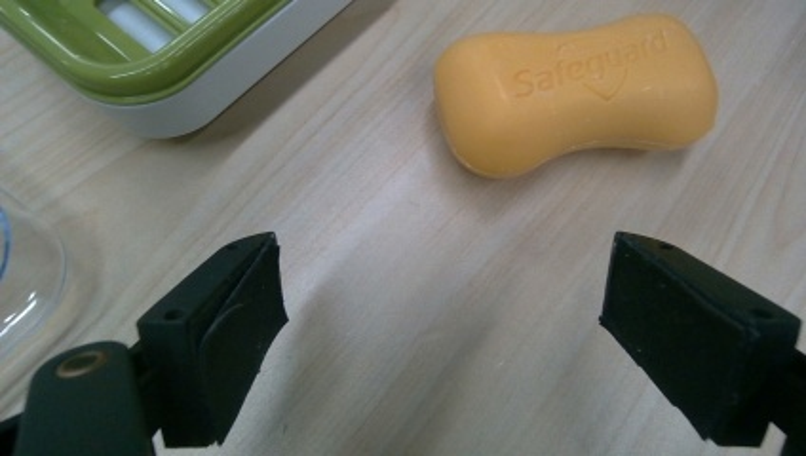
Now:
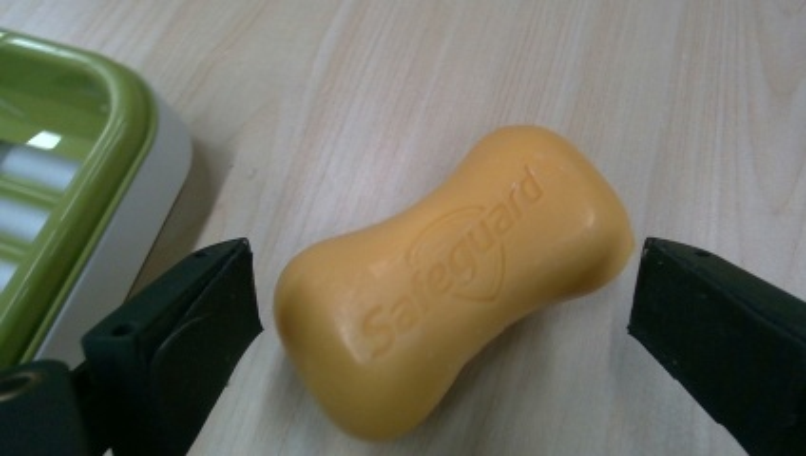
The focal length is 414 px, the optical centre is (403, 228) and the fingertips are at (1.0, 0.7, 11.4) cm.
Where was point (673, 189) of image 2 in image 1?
[748, 127]
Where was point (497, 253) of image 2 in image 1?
[621, 71]
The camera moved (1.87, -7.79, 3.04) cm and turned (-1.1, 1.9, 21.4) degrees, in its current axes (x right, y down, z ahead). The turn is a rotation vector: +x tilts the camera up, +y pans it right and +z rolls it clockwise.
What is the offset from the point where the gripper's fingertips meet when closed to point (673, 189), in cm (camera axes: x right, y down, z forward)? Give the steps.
Same point in image 1: (748, 127)
Lens distortion: small
Without the rotation = (748, 127) rotated by (1.1, -1.9, -21.4) degrees = (668, 7)
Shift in y = 7 - 189 = -182 px
Pixels from centre = 7 - 228 = -221 px
Depth = (focal length × move down - pixels from centre × move ahead) / shift = (414 × (-7.79) - (-221) × 3.04) / (-182) = (-3225.06 - (-671.84)) / (-182) = -2553.22 / (-182) = 14.0 cm
Right of the camera = (x - centre x) × depth / focal length = (673 - 403) × 14.0 / 414 = 9.1 cm
Down from the camera = (y - centre y) × depth / focal length = (189 - 228) × 14.0 / 414 = -1.3 cm
From the fingertips = (right, down, depth) - fingertips = (9.1, -1.3, 14.0) - (1.0, 0.7, 11.4) = (8.1, -2.0, 2.6) cm
If I closed now, would that point be between the fingertips? no
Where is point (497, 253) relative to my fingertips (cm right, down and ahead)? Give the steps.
Same point in image 1: (621, 71)
Lens distortion: small
Without the rotation = (621, 71) rotated by (1.1, -1.9, -21.4) degrees = (533, -2)
Shift in y = -2 - 253 = -255 px
Pixels from centre = -2 - 228 = -230 px
Depth = (focal length × move down - pixels from centre × move ahead) / shift = (414 × (-7.79) - (-230) × 3.04) / (-255) = (-3225.06 - (-699.2)) / (-255) = -2525.86 / (-255) = 9.9 cm
Right of the camera = (x - centre x) × depth / focal length = (497 - 403) × 9.9 / 414 = 2.2 cm
Down from the camera = (y - centre y) × depth / focal length = (253 - 228) × 9.9 / 414 = 0.6 cm
From the fingertips = (right, down, depth) - fingertips = (2.2, 0.6, 9.9) - (1.0, 0.7, 11.4) = (1.2, -0.1, -1.5) cm
If I closed now, would that point be between the fingertips? yes
